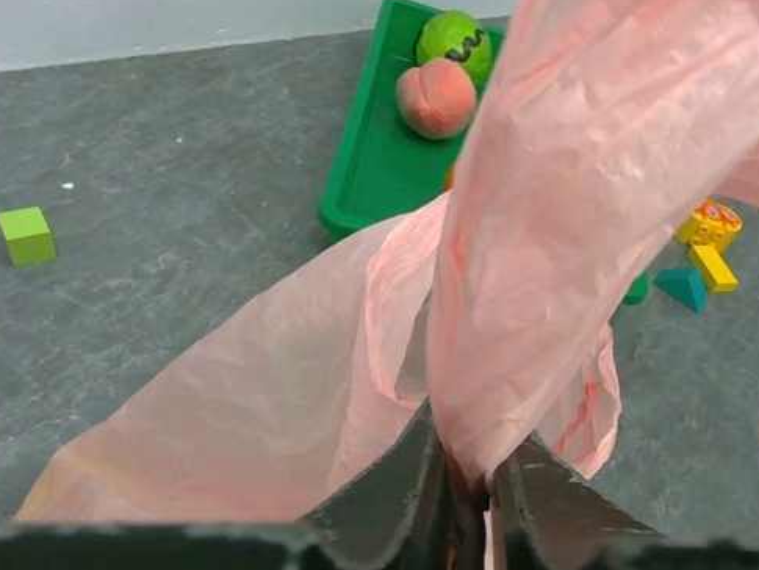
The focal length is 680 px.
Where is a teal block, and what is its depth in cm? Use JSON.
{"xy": [678, 281], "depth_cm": 60.7}
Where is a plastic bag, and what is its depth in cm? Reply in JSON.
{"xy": [697, 54], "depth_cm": 9.5}
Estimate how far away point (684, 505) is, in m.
0.463
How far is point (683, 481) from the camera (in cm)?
47.6
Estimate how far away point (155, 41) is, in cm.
61.4
